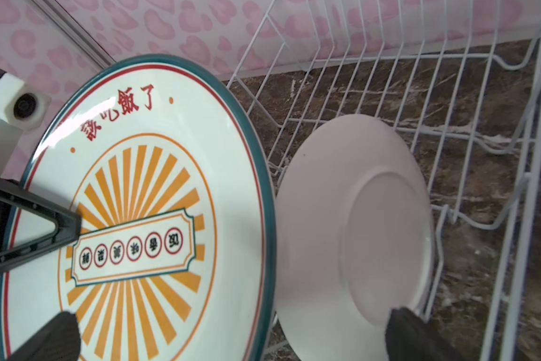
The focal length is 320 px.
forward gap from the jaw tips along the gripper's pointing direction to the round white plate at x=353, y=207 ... 12.1 centimeters
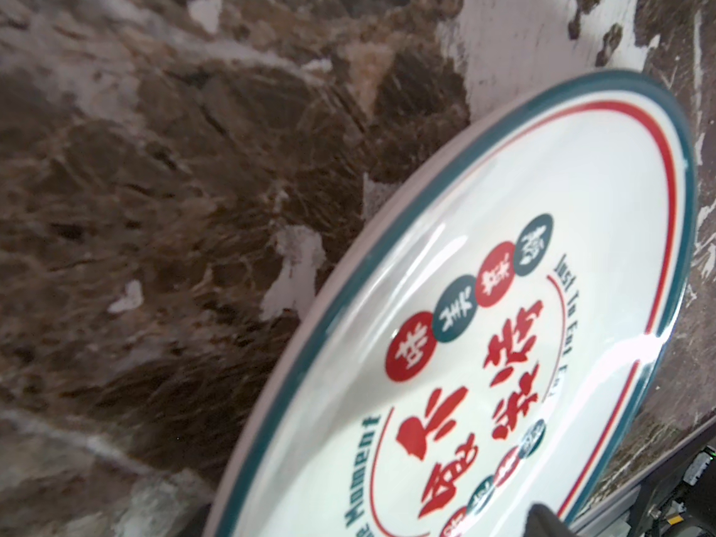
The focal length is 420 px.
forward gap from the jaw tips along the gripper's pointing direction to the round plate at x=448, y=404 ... 4.4 centimeters
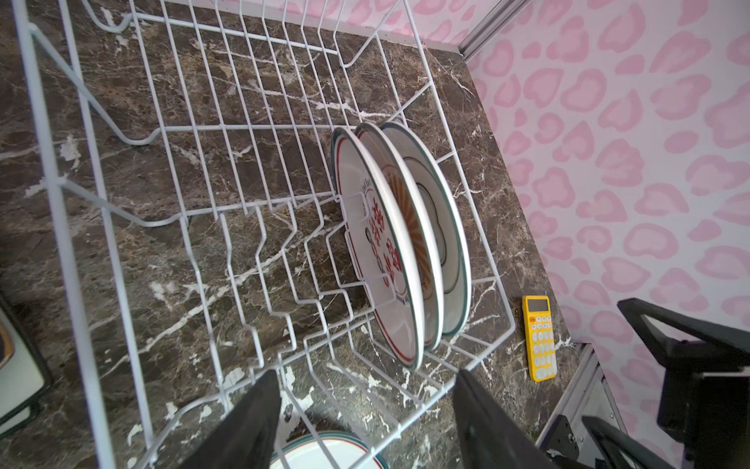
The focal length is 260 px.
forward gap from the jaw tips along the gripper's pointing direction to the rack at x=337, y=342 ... 15.6 centimeters
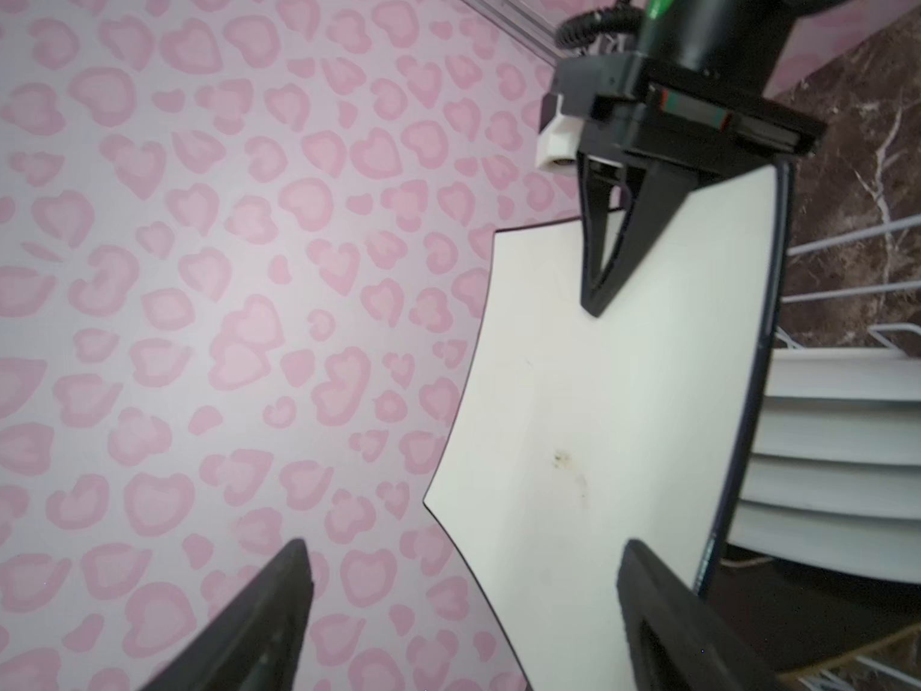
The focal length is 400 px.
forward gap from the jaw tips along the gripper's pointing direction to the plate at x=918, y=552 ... 5.0 centimeters
